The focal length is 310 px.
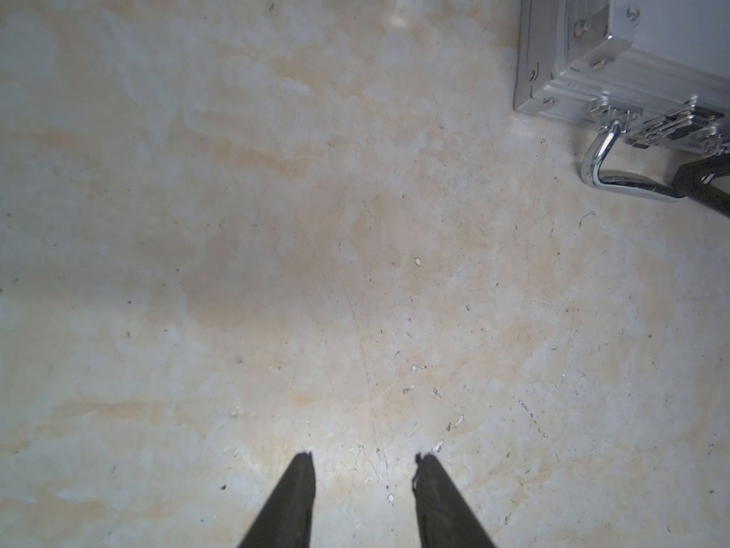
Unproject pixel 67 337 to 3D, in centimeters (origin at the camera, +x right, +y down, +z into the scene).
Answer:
(-15.0, 3.0, 14.5)

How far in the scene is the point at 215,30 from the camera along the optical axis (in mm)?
163

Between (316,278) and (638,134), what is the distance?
0.778ft

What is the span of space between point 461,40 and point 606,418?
26.9 centimetres

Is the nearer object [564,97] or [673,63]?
[673,63]

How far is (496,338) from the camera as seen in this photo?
0.687 ft

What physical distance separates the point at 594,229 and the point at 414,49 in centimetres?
17.1

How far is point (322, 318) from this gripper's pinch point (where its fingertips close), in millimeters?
91

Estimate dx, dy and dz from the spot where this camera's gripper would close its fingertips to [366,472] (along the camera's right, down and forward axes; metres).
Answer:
(0.005, 0.062, 0.092)

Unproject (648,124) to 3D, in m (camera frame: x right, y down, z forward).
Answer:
(0.181, -0.089, 0.208)

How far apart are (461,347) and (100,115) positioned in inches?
9.32

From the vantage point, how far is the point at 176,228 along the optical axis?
15.8cm

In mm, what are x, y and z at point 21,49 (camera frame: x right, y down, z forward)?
(-165, -101, 140)

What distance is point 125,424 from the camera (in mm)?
152

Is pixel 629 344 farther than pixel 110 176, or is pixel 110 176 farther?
pixel 629 344

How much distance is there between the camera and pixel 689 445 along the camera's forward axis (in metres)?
0.257

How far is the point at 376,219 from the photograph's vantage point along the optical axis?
187 millimetres

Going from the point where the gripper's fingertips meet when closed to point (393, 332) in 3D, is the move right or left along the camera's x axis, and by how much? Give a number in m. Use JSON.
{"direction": "right", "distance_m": 0.022}

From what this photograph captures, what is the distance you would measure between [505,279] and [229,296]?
17.5cm

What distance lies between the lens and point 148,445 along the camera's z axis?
0.509ft

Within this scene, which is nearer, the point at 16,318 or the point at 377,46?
the point at 16,318

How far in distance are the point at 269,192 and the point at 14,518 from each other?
0.198m

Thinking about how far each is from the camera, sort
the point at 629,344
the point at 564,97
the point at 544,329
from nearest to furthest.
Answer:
the point at 564,97 < the point at 544,329 < the point at 629,344

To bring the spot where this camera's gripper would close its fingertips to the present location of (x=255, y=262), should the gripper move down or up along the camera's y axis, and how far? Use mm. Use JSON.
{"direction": "up", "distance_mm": 58}

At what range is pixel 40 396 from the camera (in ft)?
0.467

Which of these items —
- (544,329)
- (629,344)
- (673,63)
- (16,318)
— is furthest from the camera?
(629,344)

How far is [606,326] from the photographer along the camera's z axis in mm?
234
